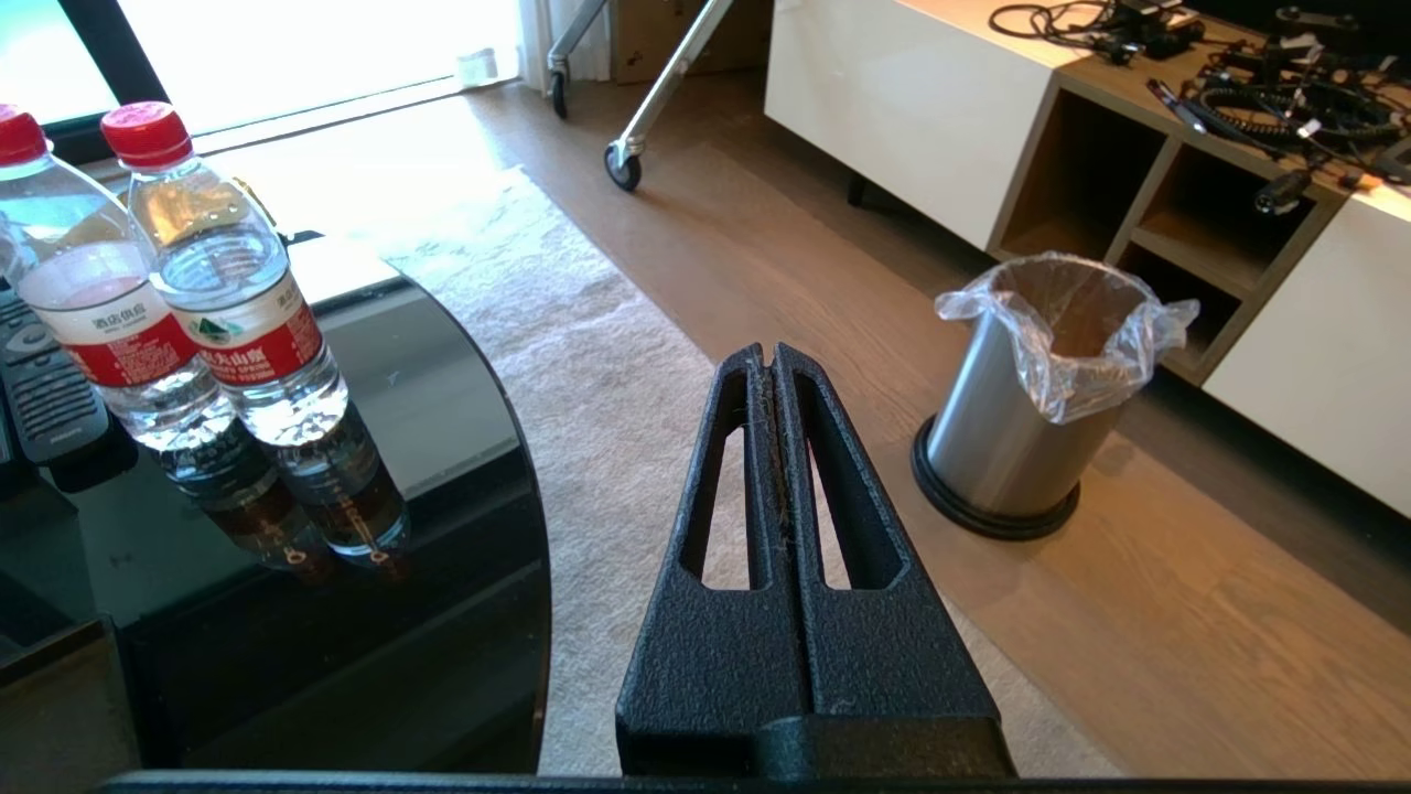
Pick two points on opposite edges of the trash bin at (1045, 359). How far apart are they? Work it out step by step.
Actual size: about 36.6 cm
Endpoints: (975, 529), (1086, 260)
Apparent size = sqrt((1086 - 975)^2 + (529 - 260)^2) = 291 px
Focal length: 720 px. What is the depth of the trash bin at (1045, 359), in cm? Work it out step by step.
Distance from the camera = focal length * actual size / apparent size = 720 * 36.6 / 291 = 90.6 cm
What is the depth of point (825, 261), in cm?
139.0
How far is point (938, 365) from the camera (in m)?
1.20
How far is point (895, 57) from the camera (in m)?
1.21
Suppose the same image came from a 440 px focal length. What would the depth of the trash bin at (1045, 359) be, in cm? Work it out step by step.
Distance from the camera = focal length * actual size / apparent size = 440 * 36.6 / 291 = 55.3 cm
